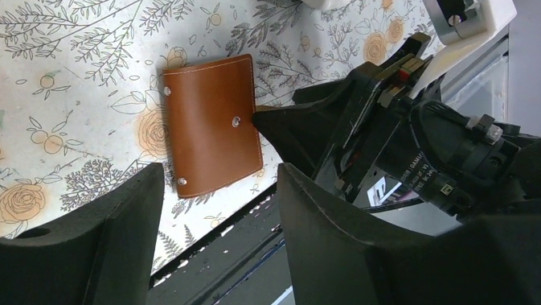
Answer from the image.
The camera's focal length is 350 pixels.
**Question:** Next: overall length of the card holder. Report lengths in millimetres.
**Answer:** 103 millimetres

**Question:** For the card holder, is its width over 30 millimetres? Write 1 for yes and 0 for no.
**Answer:** 1

**Question:** How far away does the card holder sit from the point where this was shot, in millimetres?
**Answer:** 276 millimetres

